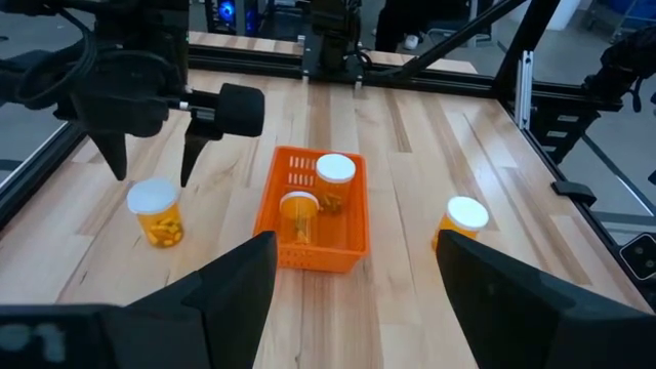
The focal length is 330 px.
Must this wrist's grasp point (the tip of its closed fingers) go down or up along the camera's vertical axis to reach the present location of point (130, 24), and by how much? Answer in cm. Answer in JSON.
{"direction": "up", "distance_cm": 12.9}

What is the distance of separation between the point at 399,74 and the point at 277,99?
26.0 centimetres

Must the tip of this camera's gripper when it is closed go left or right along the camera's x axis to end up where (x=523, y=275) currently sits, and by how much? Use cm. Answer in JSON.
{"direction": "right", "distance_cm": 3.2}

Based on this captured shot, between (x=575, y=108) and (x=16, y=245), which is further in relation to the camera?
(x=575, y=108)

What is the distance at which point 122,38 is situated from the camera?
22.4 cm

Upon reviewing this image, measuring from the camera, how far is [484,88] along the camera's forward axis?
70.8cm

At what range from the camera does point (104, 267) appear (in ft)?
1.097

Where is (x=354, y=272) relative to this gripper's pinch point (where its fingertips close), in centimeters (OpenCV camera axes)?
(1.6, 7.4, 25.5)

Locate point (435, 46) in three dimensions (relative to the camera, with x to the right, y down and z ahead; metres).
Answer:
(0.206, -0.277, 0.649)

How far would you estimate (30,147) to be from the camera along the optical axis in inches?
62.58

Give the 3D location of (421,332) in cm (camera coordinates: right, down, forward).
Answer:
(9.0, 14.3, 32.4)

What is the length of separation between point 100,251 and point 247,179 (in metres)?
0.183

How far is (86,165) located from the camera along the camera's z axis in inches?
17.05

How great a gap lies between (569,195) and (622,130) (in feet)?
9.078

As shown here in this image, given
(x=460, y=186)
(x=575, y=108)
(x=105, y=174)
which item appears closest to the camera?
(x=105, y=174)

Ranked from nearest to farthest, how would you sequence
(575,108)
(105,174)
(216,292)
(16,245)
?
(216,292)
(16,245)
(105,174)
(575,108)

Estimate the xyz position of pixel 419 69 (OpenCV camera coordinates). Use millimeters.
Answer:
(183, -241, 675)

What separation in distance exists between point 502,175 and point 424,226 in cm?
19.1

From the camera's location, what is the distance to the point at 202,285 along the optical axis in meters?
0.069

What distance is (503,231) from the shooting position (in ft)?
1.433

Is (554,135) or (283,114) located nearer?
(283,114)

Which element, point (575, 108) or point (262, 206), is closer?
point (262, 206)

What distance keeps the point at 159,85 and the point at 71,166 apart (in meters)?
0.319

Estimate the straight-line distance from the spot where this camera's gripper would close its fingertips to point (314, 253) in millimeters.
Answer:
220

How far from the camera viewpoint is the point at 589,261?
0.414 metres

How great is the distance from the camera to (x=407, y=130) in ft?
1.918

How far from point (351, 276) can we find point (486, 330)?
29.0cm
